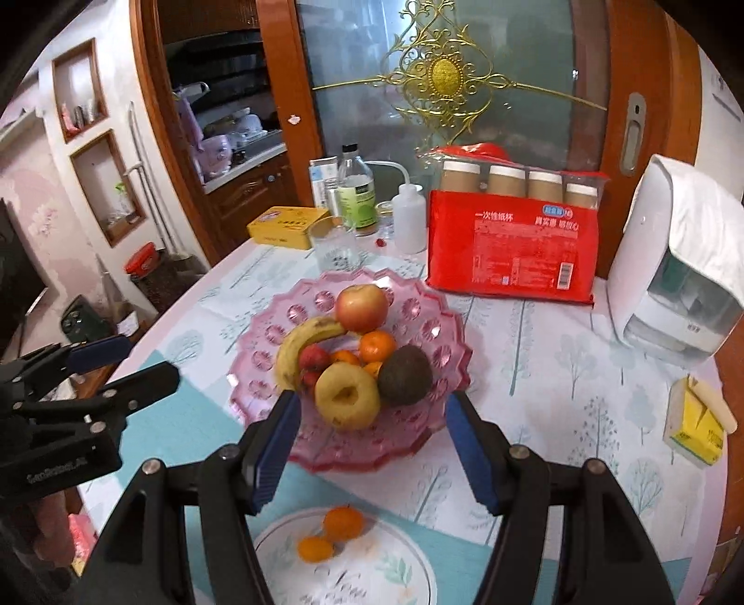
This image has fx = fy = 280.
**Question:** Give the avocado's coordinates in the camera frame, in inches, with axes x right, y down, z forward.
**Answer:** (1.3, 2.3, 10.8)

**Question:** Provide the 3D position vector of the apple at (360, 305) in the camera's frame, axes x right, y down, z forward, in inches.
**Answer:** (-0.6, -0.7, 13.3)

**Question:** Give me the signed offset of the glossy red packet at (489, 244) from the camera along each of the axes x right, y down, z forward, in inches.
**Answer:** (6.5, -4.2, 14.5)

